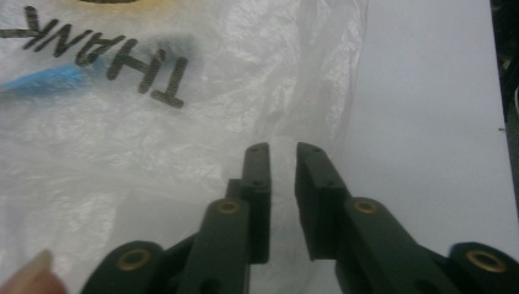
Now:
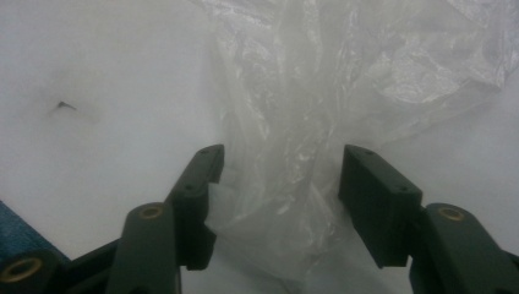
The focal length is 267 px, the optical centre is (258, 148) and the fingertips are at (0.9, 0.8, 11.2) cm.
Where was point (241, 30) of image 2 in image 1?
[44, 250]
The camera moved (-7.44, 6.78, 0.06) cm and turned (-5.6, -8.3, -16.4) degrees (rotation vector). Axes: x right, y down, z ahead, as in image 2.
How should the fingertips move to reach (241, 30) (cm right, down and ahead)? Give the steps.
In image 1: (44, 250)
Lens distortion: small
Without the rotation = (44, 250) rotated by (5.6, 8.3, 16.4) degrees = (91, 162)
Shift in x = 91 - 241 = -150 px
Pixels from centre = 91 - 258 = -167 px
Depth = (focal length * move right - pixels from centre * move ahead) / shift = (267 * (-7.44) - (-167) * 0.06) / (-150) = (-1986.48 - (-10.02)) / (-150) = -1976.46 / (-150) = 13.2 cm
Right of the camera = (x - centre x) * depth / focal length = (241 - 258) * 13.2 / 267 = -0.8 cm
Down from the camera = (y - centre y) * depth / focal length = (30 - 148) * 13.2 / 267 = -5.8 cm
From the fingertips = (right, down, depth) - fingertips = (-0.8, -5.8, 13.2) - (0.9, 0.8, 11.2) = (-1.7, -6.6, 2.0) cm
Is that point where the fingertips would close? no
